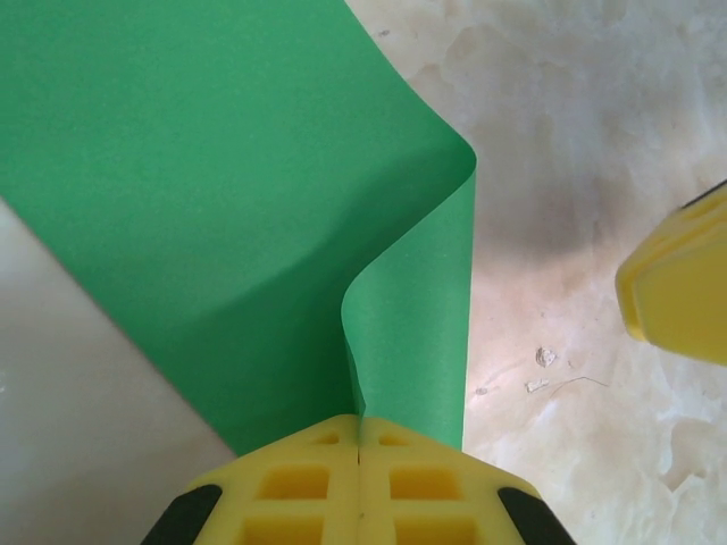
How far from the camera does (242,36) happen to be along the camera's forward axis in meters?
0.108

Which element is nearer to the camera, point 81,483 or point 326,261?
point 81,483

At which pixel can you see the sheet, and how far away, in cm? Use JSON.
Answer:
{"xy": [206, 159], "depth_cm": 10.0}

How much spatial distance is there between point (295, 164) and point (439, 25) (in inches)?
2.89

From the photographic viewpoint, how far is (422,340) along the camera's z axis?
0.111 meters

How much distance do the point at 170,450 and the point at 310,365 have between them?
35 millimetres

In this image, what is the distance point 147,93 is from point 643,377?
0.648 feet

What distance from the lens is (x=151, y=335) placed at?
0.091 metres

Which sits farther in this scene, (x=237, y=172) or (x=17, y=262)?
(x=237, y=172)

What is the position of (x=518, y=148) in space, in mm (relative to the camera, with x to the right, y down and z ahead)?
(56, -45, 155)

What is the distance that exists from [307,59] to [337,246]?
0.163 feet

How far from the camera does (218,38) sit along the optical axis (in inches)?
4.13

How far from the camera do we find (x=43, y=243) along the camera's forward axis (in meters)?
0.083

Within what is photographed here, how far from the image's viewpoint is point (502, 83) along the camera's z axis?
0.507 ft

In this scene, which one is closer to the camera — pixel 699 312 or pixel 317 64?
pixel 699 312

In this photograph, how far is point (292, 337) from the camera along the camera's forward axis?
0.106 meters

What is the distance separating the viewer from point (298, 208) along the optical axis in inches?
4.34

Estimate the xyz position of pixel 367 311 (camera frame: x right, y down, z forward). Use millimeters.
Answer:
(3, 8, 104)
